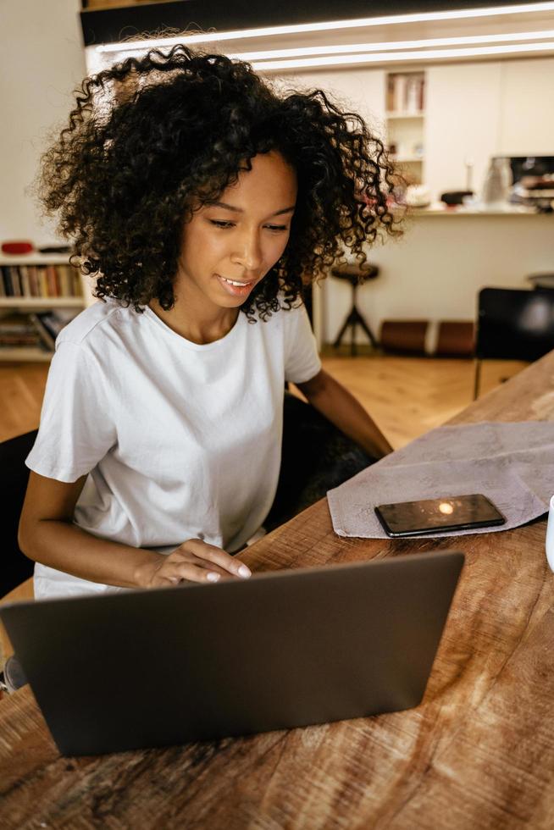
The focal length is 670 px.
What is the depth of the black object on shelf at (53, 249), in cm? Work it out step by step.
Opposite edges: (37, 250), (70, 248)
Real size parallel to the image plane ≈ 23.5 cm
Size in the image = √((70 − 37)² + (250 − 248)²) = 33 px
Distance = focal length × real size / size in the image = 670 × 23.5 / 33 = 477.1 cm
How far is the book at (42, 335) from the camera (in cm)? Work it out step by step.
Opposite edges: (35, 314), (51, 351)
Real size parallel to the image plane ≈ 30.0 cm
Size in the image = √((51 − 35)² + (351 − 314)²) = 40 px
Distance = focal length × real size / size in the image = 670 × 30.0 / 40 = 502.5 cm
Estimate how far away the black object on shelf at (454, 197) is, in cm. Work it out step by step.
Opposite edges: (439, 199), (472, 197)
Real size parallel to the image plane ≈ 25.0 cm
Size in the image = √((472 − 439)² + (199 − 197)²) = 33 px
Distance = focal length × real size / size in the image = 670 × 25.0 / 33 = 507.6 cm
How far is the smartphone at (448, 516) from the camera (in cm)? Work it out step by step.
Opposite edges: (380, 524), (499, 510)
Real size parallel to the image plane ≈ 17.3 cm
Size in the image = √((499 − 380)² + (524 − 510)²) = 120 px
Distance = focal length × real size / size in the image = 670 × 17.3 / 120 = 96.6 cm
